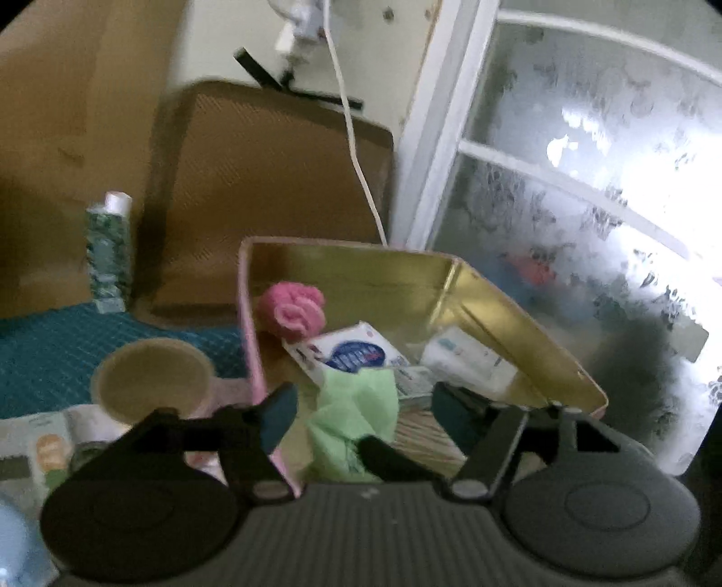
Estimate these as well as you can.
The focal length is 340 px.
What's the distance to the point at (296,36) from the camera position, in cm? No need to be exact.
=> Depth: 30 centimetres.
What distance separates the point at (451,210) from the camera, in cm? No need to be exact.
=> It's roughly 57 centimetres from the lens.
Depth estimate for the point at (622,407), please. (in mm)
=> Estimated at 388 millimetres.
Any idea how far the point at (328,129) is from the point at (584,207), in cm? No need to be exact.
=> roughly 38 centimetres
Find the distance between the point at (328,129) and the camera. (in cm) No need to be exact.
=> Looks like 42 centimetres.
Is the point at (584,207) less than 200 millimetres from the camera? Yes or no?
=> No.
